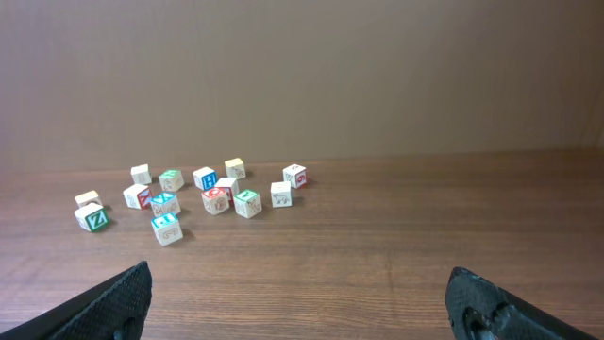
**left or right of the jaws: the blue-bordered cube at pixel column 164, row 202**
left

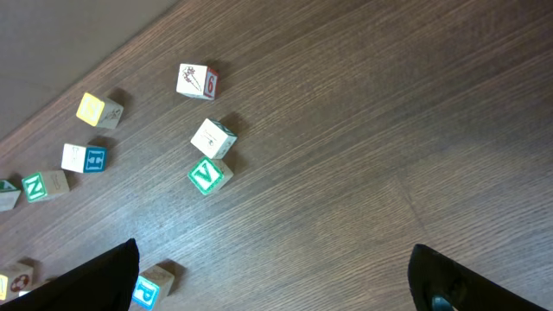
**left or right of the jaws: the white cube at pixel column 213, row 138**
left

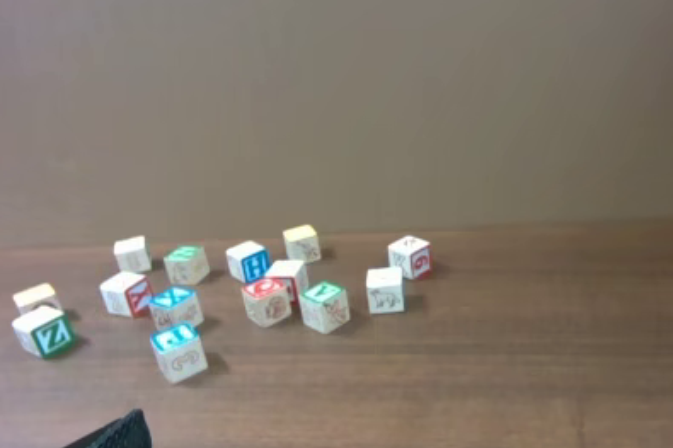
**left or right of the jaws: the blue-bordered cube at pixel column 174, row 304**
left

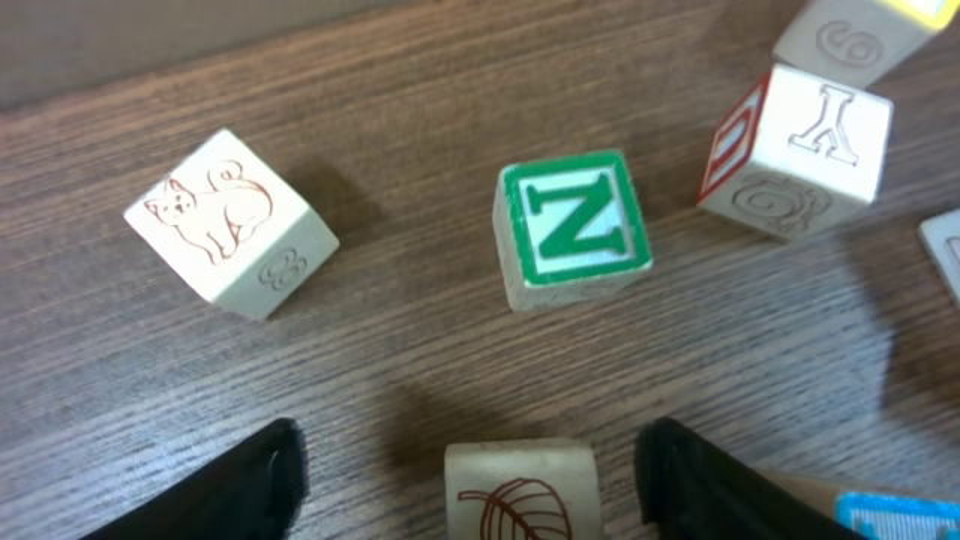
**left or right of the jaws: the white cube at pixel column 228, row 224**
left

